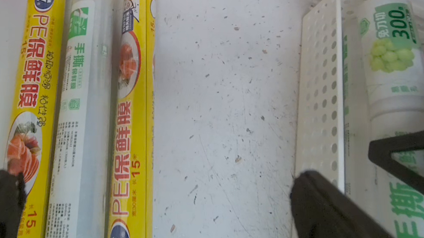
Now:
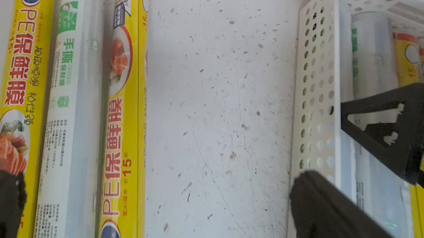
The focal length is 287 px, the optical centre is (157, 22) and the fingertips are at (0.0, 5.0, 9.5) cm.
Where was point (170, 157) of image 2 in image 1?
[177, 160]
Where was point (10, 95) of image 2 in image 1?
[23, 97]
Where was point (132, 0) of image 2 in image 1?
[140, 6]
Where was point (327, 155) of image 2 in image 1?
[330, 159]
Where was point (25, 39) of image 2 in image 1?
[37, 44]
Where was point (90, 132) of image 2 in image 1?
[100, 134]
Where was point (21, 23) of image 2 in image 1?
[34, 28]
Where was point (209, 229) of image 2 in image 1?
[215, 231]
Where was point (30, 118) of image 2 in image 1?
[42, 120]
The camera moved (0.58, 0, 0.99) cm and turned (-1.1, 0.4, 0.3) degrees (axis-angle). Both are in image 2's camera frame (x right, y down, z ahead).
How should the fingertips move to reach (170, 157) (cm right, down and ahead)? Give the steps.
In image 1: (177, 160)
Lens distortion: small
With the camera's turn undone = (177, 160) rotated by (1.1, -0.4, -0.3) degrees = (176, 153)
Parallax in x = 176 - 170 = 6 px, too small to triangulate
Depth by eye ≈ 29.6 cm
Right of the camera ≈ 1.3 cm
Down from the camera ≈ 13.1 cm
Offset = (right, down, depth) - fingertips = (1.3, 13.1, 29.6) - (0.0, 5.0, 9.5) = (1.3, 8.1, 20.1) cm
Is that point where the fingertips would close? no
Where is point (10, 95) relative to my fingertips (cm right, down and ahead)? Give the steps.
In image 1: (23, 97)
Lens distortion: small, but non-square pixels can throw off triangulation
Depth by eye ≈ 25.7 cm
Right of the camera ≈ -13.2 cm
Down from the camera ≈ 6.1 cm
Offset = (right, down, depth) - fingertips = (-13.2, 6.1, 25.7) - (0.0, 5.0, 9.5) = (-13.2, 1.1, 16.2) cm
Is that point where the fingertips would close? no
